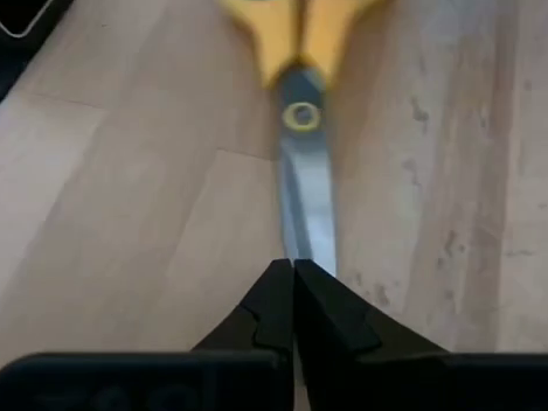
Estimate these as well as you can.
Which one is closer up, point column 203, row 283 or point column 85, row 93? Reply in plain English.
Going with point column 203, row 283.
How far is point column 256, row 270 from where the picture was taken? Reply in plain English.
111 mm.
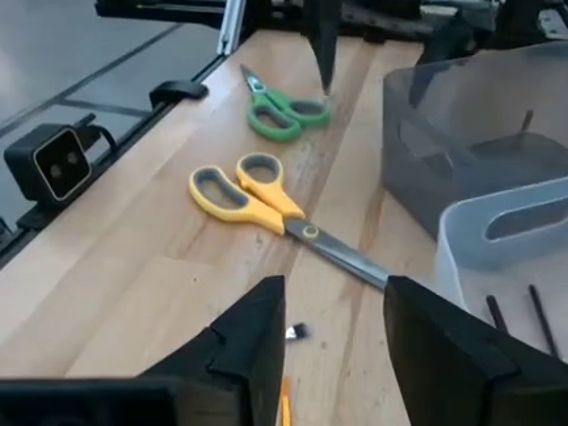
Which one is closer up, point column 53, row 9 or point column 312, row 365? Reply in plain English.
Going with point column 312, row 365.
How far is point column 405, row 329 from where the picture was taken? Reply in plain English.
87 mm.
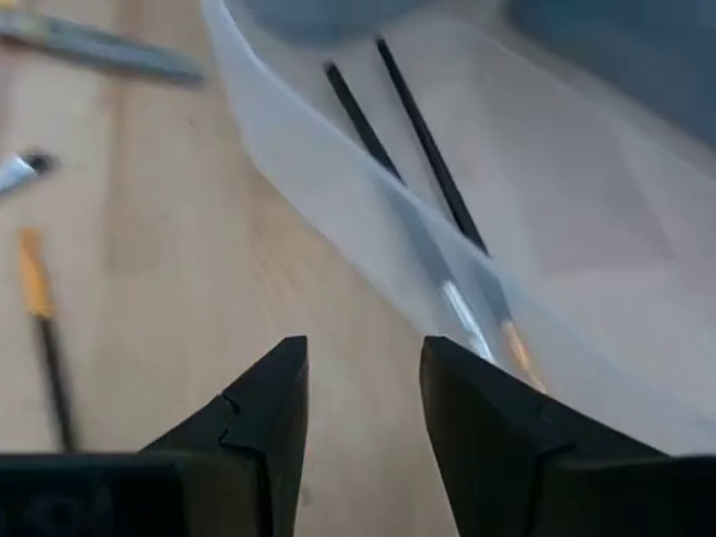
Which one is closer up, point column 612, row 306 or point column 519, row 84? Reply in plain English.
Going with point column 612, row 306.
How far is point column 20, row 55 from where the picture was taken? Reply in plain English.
197 mm.
